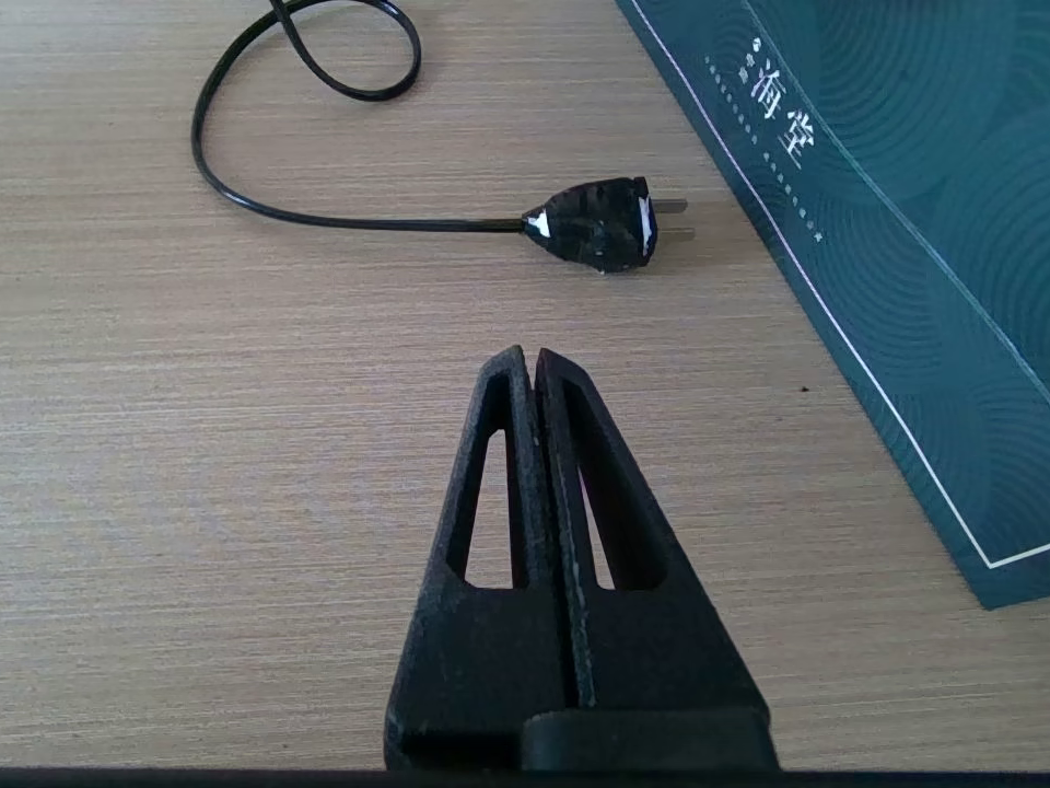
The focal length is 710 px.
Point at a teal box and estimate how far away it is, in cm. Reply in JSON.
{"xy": [933, 132], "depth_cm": 20.3}
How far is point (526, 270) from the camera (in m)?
0.27
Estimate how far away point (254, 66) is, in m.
0.30
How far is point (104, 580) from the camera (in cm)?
21.3
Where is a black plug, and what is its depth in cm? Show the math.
Position in the image: (593, 226)
Edge pixels: (557, 194), (655, 247)
Size in the image = √((655 − 557)² + (247 − 194)²) = 111 px
Physical size ≈ 4.1 cm
Depth = focal length × physical size / size in the image = 710 × 4.1 / 111 = 26.2 cm
